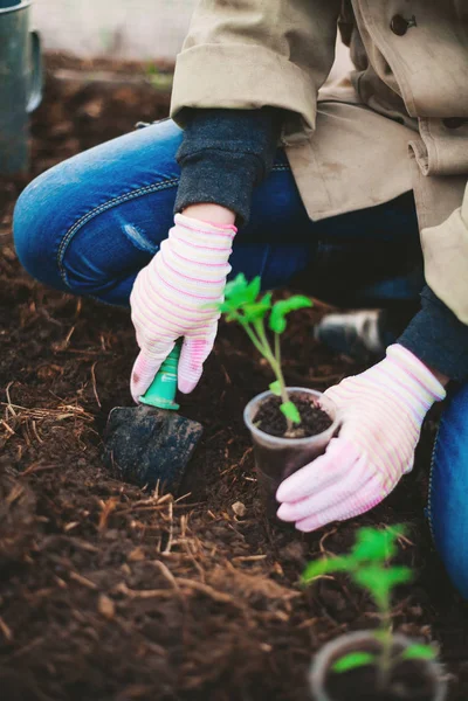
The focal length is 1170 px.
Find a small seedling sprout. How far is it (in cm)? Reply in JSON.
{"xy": [379, 590], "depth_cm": 74.3}
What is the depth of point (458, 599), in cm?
98.9
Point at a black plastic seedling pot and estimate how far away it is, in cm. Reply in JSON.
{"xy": [286, 449], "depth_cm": 89.5}
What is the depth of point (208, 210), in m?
0.990
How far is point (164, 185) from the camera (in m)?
1.129
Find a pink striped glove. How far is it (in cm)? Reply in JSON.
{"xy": [179, 300], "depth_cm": 99.6}
